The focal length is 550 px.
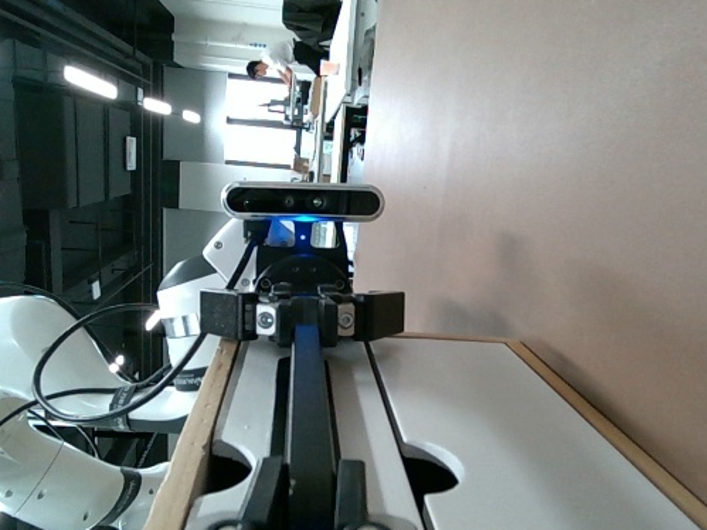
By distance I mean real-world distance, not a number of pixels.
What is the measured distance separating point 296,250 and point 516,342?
0.565ft

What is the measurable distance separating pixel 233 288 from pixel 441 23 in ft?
1.665

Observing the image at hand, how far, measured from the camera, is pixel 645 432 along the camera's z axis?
0.831ft

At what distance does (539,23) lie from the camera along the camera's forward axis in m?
0.412

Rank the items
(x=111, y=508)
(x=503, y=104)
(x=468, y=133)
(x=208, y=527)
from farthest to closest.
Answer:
(x=111, y=508) > (x=468, y=133) > (x=503, y=104) > (x=208, y=527)

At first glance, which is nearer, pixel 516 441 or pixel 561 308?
pixel 516 441

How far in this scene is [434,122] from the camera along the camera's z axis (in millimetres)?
712

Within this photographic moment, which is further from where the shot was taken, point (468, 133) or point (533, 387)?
point (468, 133)

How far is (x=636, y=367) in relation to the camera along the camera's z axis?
10.42 inches

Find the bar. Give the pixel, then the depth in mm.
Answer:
(308, 404), 197 mm

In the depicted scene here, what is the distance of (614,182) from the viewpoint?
29.9cm

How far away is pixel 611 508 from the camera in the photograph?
0.664 feet

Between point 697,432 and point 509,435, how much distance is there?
0.251 feet

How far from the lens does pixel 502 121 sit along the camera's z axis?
0.471m

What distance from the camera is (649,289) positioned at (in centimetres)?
26.1

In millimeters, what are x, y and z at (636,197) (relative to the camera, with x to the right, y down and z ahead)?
(143, -34, 277)

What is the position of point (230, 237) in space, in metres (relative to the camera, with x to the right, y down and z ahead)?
(-0.099, -0.022, 0.444)

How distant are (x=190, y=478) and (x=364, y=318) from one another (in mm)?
150
